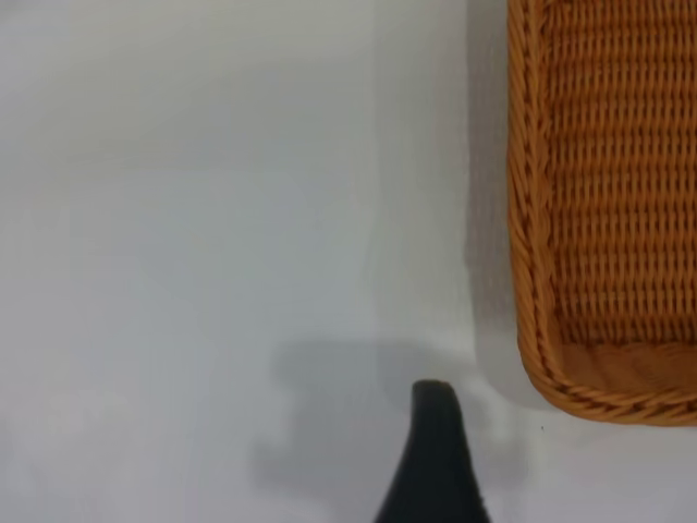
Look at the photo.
Prompt: Measure how far the spot at pixel (258, 470) and the brown basket at pixel (611, 219) are from each other. Roughly is fine. Say it as you would aloud.
Response: twenty-six centimetres

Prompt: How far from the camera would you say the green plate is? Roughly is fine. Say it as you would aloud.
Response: green plate not visible

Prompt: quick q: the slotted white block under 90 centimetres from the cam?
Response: not in the image

